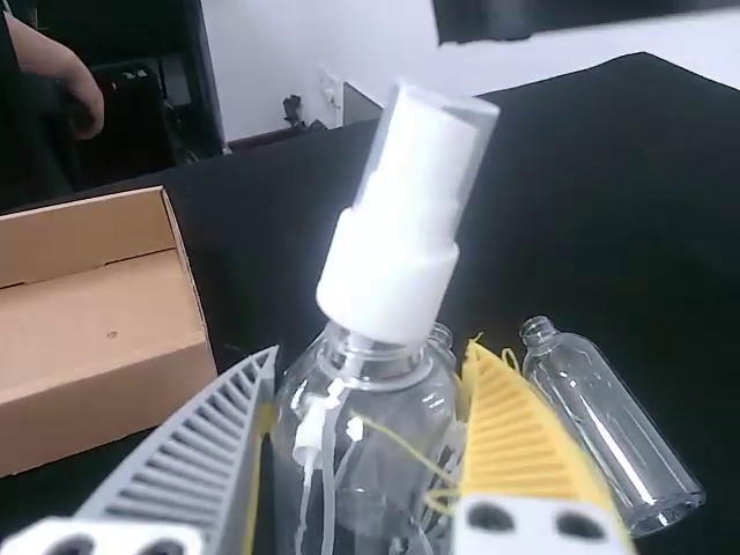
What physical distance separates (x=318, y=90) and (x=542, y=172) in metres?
1.38

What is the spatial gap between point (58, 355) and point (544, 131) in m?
0.51

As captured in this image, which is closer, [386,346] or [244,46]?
[386,346]

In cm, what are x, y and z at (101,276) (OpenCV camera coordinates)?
(-19.3, 0.5, 39.9)

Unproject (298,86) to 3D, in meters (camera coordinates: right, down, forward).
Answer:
(-0.203, -0.651, 1.865)

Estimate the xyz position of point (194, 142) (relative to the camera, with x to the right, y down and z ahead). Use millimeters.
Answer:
(-559, -441, 1825)

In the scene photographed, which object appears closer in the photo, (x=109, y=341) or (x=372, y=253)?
(x=372, y=253)

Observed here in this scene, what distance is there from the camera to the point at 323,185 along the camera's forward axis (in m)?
0.49

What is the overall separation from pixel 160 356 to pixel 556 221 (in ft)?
1.07

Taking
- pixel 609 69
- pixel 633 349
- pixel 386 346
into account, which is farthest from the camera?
pixel 609 69

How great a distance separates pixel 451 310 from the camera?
14.12 inches

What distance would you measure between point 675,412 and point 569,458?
0.839 ft

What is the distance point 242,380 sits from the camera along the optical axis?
0.355ft

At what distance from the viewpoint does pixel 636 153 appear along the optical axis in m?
0.53

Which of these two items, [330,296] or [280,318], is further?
[280,318]

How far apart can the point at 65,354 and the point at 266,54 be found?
162.8 centimetres

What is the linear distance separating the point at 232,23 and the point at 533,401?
1.82 meters

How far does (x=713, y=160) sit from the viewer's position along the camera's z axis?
20.53 inches

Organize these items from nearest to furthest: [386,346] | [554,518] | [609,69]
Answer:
[554,518] < [386,346] < [609,69]

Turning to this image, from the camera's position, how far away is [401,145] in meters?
0.09

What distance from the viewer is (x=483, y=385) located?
0.348ft

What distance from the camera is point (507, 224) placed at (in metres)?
0.44

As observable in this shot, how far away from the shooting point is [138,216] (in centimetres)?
41.3
